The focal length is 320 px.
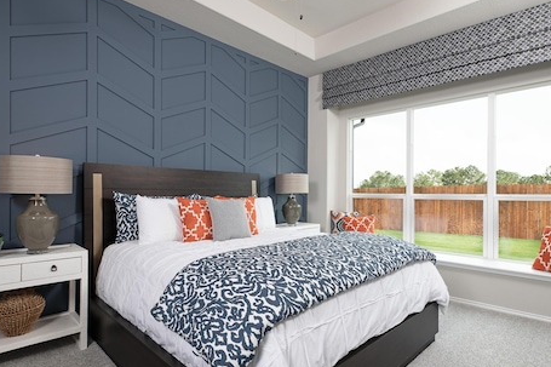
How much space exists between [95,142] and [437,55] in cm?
345

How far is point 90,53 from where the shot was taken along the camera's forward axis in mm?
2621

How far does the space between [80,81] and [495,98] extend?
3.98 m

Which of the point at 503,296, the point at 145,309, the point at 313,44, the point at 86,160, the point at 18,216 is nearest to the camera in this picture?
the point at 145,309

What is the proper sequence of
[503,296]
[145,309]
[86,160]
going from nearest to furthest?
[145,309], [86,160], [503,296]

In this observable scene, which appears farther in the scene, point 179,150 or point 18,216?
point 179,150

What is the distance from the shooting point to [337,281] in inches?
58.9

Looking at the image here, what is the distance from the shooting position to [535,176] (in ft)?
10.8

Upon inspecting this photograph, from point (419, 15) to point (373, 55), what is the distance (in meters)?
0.78

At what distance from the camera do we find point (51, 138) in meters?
2.39

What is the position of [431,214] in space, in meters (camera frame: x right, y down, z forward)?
(1.87, 0.39, 3.94)

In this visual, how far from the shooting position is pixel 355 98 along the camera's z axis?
418cm

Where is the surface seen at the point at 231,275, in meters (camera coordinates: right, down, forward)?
(-0.19, 0.40, 1.35)

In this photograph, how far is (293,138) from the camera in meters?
4.52

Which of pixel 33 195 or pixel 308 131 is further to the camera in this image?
pixel 308 131

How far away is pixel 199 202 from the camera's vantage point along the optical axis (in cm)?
261

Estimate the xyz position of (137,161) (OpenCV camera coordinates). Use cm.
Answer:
(-127, -19, 290)

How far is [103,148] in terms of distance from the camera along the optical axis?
269 centimetres

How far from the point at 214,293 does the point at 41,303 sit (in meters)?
1.52

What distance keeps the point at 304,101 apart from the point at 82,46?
2875 mm

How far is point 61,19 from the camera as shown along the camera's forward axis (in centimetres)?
249

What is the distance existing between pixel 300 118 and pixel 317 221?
1475 mm

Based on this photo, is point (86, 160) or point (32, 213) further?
point (86, 160)
